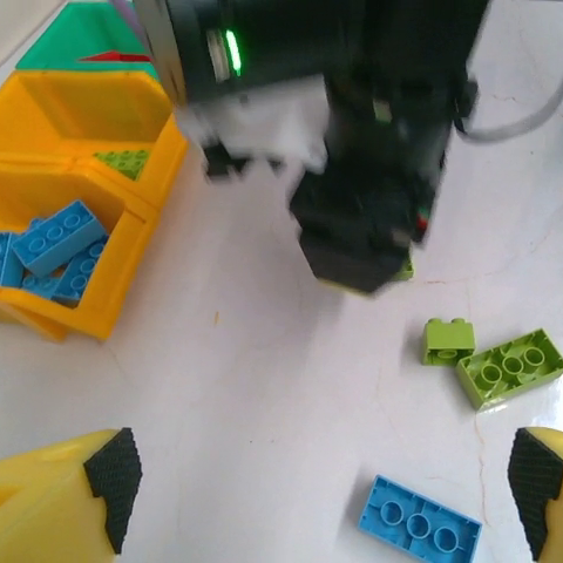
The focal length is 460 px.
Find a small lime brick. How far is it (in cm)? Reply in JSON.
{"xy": [448, 340], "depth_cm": 30.7}
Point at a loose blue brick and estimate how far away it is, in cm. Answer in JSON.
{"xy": [421, 522], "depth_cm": 26.4}
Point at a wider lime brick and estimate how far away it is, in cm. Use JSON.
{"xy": [513, 366], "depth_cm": 31.3}
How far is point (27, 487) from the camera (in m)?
0.069
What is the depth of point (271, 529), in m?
0.285
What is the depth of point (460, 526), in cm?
26.2
